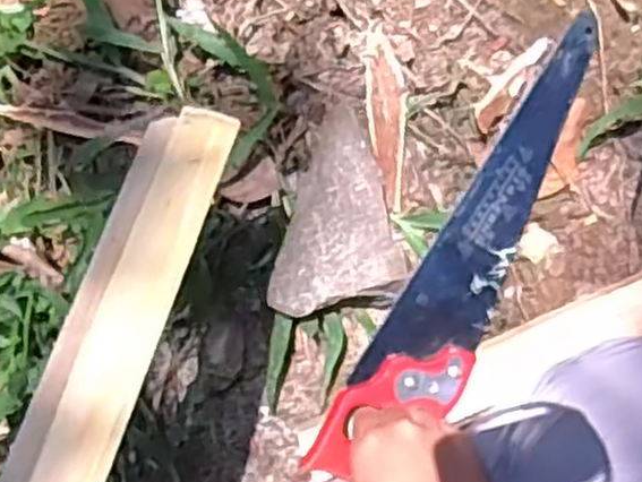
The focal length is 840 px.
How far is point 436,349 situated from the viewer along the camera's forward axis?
0.696m

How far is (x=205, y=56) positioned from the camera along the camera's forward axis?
0.753 metres

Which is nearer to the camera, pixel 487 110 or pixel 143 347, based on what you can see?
pixel 143 347

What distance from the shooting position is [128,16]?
0.773 m

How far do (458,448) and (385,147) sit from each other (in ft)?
0.920

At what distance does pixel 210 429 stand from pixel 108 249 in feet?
0.933

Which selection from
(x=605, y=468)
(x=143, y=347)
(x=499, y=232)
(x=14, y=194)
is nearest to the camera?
(x=143, y=347)

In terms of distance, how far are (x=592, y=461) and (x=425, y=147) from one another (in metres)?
0.323

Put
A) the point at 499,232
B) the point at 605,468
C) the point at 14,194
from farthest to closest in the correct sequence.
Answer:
the point at 14,194, the point at 499,232, the point at 605,468

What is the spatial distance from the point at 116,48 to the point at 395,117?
0.258 m

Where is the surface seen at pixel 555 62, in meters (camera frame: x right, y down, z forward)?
(0.213, -0.162, 0.758)

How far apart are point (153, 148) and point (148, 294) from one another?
0.098 m

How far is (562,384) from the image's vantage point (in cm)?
59.1

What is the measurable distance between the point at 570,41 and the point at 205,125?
15.55 inches

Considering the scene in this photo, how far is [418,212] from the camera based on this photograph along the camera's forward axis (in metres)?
0.751

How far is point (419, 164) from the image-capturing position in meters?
0.761

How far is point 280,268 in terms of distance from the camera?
0.684 meters

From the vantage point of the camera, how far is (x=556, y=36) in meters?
0.768

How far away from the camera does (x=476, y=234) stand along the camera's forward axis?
2.336ft

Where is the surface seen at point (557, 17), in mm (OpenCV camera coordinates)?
(219, -207, 770)

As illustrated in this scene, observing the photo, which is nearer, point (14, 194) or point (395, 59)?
point (395, 59)

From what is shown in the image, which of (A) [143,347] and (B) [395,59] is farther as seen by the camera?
(B) [395,59]

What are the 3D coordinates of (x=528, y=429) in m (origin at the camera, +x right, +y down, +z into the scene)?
(0.146, 0.132, 0.593)
